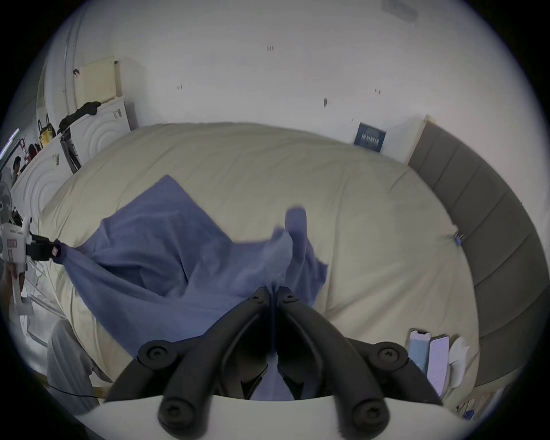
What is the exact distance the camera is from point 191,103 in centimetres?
84.7

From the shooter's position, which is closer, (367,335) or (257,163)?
(367,335)

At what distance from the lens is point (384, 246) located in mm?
312

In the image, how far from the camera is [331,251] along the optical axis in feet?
0.99

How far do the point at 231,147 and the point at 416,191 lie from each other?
2.463 feet

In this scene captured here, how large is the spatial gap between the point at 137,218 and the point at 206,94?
0.98m

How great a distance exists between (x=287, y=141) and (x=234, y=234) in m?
0.51

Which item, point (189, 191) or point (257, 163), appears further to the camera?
point (257, 163)

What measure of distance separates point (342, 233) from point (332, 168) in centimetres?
27.8

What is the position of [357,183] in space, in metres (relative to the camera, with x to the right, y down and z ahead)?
(0.261, -0.116, 0.467)

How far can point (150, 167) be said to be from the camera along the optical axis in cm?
46.3

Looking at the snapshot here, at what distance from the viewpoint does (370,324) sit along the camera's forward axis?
0.688ft

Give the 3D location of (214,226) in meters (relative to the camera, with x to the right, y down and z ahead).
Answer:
(-0.122, 0.013, 0.316)

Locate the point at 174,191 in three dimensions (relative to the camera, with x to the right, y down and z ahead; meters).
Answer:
(-0.266, -0.076, 0.372)

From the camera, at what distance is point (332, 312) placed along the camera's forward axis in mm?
228

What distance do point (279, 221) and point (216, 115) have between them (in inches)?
38.30

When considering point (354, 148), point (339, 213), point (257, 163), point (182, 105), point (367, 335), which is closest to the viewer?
point (367, 335)

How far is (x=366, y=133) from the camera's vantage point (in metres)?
0.78

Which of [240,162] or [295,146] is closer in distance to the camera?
[240,162]

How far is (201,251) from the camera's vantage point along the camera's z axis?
0.871 feet

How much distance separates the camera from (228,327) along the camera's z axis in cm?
6.2

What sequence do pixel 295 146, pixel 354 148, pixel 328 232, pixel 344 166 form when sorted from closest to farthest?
1. pixel 328 232
2. pixel 344 166
3. pixel 295 146
4. pixel 354 148

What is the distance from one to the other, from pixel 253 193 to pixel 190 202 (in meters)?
0.16
